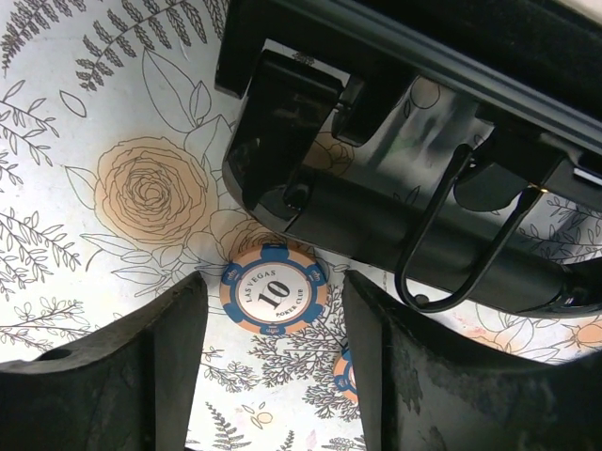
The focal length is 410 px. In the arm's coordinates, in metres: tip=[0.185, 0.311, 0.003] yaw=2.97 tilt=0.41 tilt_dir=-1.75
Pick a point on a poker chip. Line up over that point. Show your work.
Poker chip: at (274, 288)
Spot straight below the gripper: (274, 279)
Offset right in the image ≈ 0.000 m
Offset up in the image ≈ -0.002 m
Image right, in the arm's axes = (cos(yaw), sin(yaw)) = (cos(2.97), sin(2.97)) = (-0.985, 0.171)
Image up, in the arm's axes = (-sin(yaw), cos(yaw)) = (-0.171, -0.985)
Move = offset right * image right + offset up * image up = 0.000 * (-0.985, 0.171) + (-0.002) * (-0.171, -0.985) = (0.000, 0.002) m
New position = tip + move = (0.185, 0.311) + (0.000, 0.002) = (0.185, 0.313) m
Distance to move = sqrt(0.000^2 + 0.002^2) = 0.002 m
Lined up before the move (within 0.02 m)? 0.002 < 0.02, so yes
